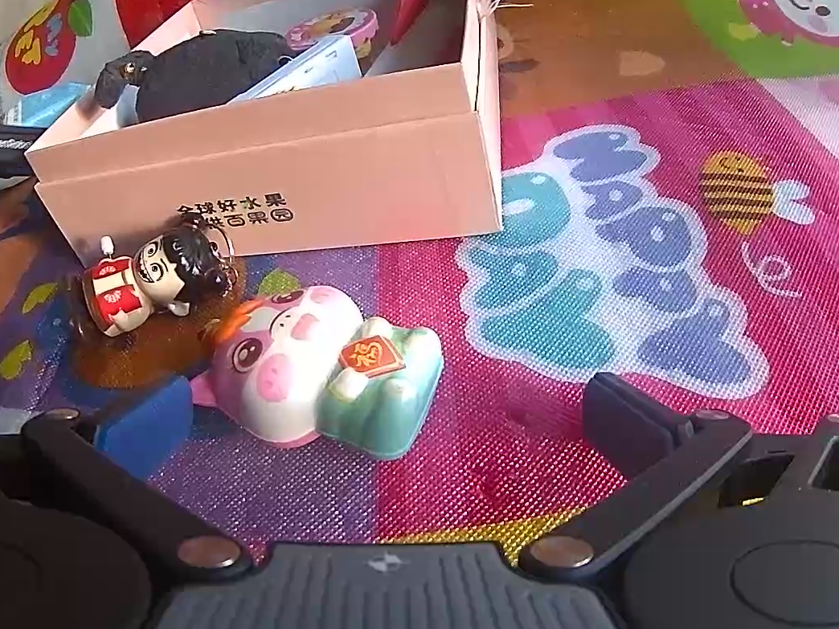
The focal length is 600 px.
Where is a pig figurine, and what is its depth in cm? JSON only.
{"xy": [298, 368], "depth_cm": 14.4}
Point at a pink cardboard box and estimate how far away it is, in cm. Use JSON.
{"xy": [392, 154], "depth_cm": 19.8}
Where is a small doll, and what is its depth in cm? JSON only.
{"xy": [178, 270], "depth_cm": 21.0}
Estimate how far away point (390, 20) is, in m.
0.328
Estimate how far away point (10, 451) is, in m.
0.076
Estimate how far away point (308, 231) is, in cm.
22.6
